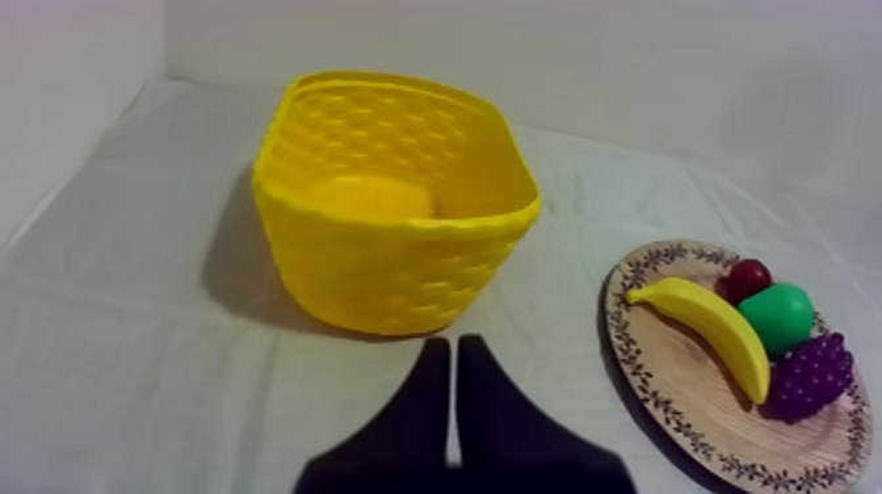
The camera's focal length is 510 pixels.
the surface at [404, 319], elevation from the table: 27 mm.
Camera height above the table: 282 mm.
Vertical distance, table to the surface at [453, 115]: 83 mm.
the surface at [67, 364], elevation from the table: 0 mm.
